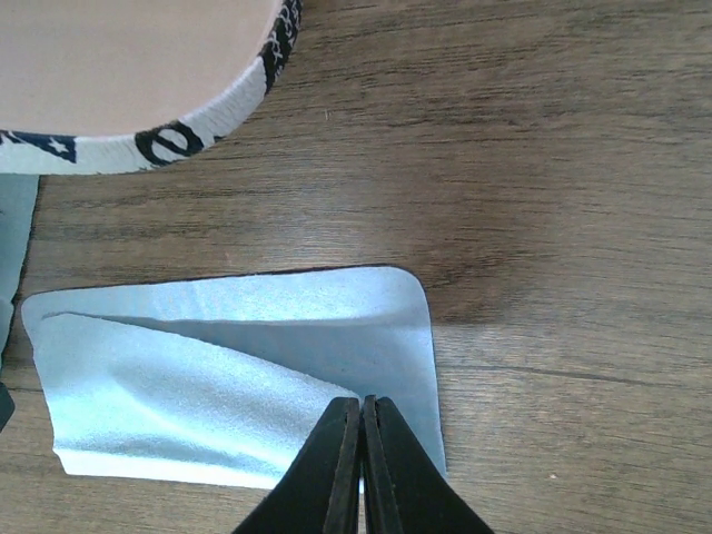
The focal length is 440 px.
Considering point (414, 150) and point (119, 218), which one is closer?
point (414, 150)

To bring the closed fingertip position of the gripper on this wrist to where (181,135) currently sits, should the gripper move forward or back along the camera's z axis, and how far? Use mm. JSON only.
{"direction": "back", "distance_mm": 34}

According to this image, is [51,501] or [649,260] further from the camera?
[51,501]

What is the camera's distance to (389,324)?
11.8 cm

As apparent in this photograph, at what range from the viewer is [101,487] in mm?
171

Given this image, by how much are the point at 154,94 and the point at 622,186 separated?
0.309 feet

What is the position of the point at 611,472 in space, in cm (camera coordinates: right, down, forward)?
(7.3, 5.8, 12.1)

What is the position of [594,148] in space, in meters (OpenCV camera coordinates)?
(0.052, -0.026, 0.093)

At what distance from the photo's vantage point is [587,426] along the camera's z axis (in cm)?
11.7

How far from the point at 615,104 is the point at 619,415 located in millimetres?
79

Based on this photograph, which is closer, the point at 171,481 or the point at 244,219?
the point at 244,219

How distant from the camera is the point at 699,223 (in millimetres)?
94

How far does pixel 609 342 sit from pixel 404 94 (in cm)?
7.9

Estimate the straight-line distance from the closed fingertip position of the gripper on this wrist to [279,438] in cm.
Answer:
5.2

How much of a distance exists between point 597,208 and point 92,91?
0.332ft

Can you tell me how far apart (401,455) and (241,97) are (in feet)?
0.19

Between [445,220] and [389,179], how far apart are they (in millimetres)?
17

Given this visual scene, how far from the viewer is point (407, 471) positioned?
0.06 meters

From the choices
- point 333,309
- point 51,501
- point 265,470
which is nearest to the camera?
point 333,309

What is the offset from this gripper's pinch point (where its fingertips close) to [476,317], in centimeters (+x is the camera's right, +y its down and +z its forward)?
(3.0, -2.1, 1.8)

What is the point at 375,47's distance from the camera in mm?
95

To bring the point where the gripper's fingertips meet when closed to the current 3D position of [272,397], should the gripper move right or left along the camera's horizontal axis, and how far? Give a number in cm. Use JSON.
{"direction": "left", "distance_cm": 2.7}

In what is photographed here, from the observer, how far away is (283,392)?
0.431 ft

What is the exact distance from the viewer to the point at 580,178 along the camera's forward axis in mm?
96

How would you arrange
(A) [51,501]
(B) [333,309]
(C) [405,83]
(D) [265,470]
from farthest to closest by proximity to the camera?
(A) [51,501], (D) [265,470], (B) [333,309], (C) [405,83]

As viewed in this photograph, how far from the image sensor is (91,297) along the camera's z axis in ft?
0.45

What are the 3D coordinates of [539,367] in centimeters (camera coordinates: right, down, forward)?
(4.9, 2.7, 11.4)
